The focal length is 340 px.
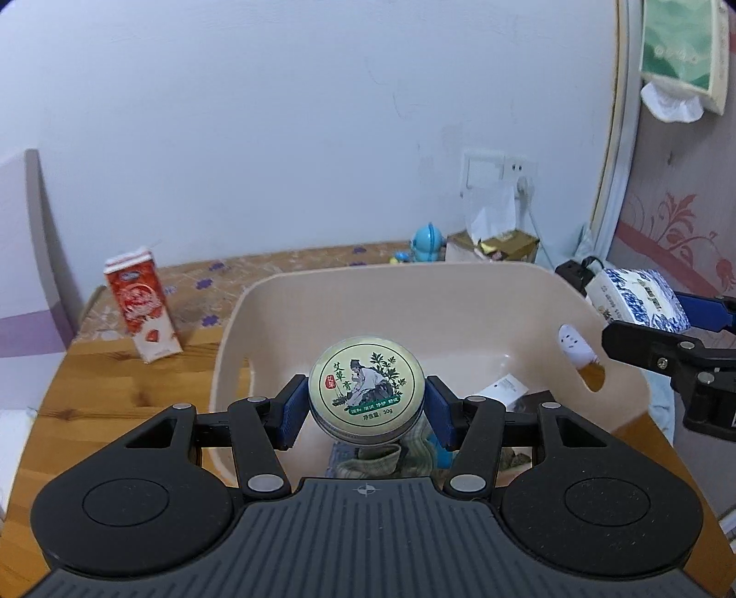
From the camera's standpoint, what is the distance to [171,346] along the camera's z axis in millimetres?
365

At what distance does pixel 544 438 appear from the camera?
0.240 feet

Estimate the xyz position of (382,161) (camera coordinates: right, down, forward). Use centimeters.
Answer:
(2.5, -23.7, 54.6)

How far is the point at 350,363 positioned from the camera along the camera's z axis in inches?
5.56

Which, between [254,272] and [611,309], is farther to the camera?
[254,272]

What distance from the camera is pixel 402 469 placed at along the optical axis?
8.68 inches

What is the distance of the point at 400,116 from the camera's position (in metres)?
0.507

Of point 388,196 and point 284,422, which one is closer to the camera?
point 284,422

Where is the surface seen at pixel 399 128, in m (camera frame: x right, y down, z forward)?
(0.052, -0.288, 0.518)

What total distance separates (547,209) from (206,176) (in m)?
0.686

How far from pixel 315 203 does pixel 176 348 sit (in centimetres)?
33.0

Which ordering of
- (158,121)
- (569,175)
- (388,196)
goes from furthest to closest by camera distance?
1. (569,175)
2. (388,196)
3. (158,121)

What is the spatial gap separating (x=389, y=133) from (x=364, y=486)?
559 mm

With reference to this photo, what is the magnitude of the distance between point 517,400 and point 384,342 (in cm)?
21.9

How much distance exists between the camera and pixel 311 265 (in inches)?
21.77

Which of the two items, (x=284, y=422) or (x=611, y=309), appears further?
(x=611, y=309)

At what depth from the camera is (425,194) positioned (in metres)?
0.597

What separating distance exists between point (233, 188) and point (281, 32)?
0.879 feet

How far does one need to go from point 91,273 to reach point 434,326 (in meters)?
0.646

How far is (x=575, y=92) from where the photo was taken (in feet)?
1.702

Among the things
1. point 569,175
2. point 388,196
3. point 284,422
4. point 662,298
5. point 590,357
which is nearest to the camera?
point 284,422

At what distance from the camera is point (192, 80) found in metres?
0.394

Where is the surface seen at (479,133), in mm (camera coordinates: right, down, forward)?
(203, -306, 547)
